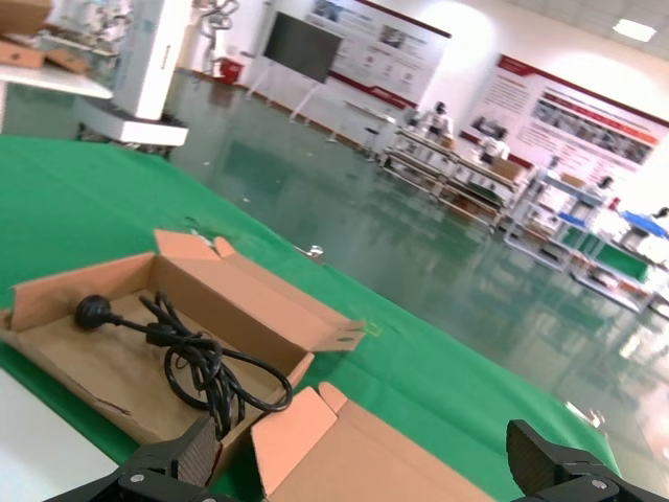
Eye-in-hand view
**Question:** I need to know if the narrow box seen at (116,361) is closer than 0.3 m to the camera.
a. No b. Yes
**Answer:** a

**Question:** what is the distance from camera to the spot at pixel (531,292) minus the distance to the spot at pixel (30,42)
a. 0.40 m b. 0.83 m c. 3.58 m d. 1.72 m
**Answer:** c

**Question:** The spot at pixel (440,114) vs the spot at pixel (118,294): is the first one nearer the camera?
a. No b. Yes
**Answer:** a

**Question:** Estimate how far from the lens the spot at pixel (355,85) is.
a. 4.47 m b. 6.85 m c. 2.92 m d. 10.48 m
**Answer:** b

**Question:** What's the depth to the spot at pixel (593,243)?
a. 3.43 m b. 9.75 m c. 5.78 m d. 16.43 m
**Answer:** c

**Question:** Quick one: depth of the spot at pixel (347,120)?
a. 4.70 m b. 7.05 m c. 15.87 m d. 10.58 m
**Answer:** b

